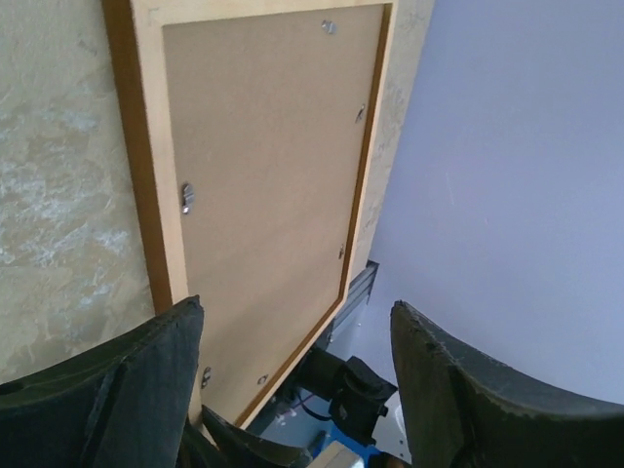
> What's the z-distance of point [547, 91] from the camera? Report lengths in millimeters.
625mm, roughly.
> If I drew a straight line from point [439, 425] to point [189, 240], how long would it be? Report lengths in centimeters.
That's roughly 22.9cm.
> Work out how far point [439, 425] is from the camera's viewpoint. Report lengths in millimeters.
Estimated at 88mm.
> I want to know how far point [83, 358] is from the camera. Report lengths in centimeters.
9.0cm.
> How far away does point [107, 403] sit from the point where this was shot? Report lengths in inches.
Somewhere near 3.1in.
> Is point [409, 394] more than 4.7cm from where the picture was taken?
yes
